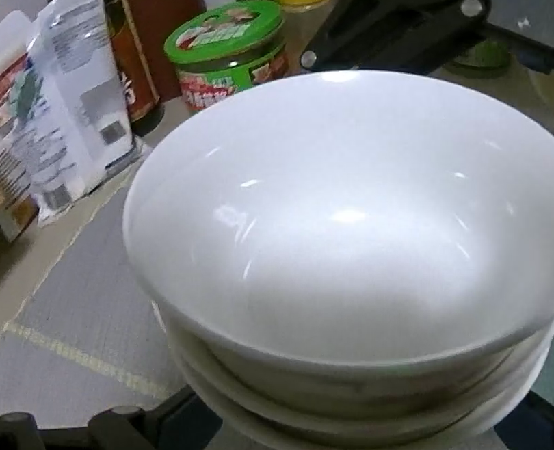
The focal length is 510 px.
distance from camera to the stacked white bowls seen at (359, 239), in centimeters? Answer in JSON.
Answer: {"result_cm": 15.4}
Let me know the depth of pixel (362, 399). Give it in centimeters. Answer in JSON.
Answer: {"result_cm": 8.2}
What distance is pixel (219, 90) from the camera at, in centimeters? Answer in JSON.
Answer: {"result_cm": 39.5}
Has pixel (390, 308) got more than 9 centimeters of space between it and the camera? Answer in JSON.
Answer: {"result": true}
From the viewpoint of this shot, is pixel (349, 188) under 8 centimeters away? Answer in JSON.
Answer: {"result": false}
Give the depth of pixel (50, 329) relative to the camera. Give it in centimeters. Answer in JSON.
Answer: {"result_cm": 30.2}
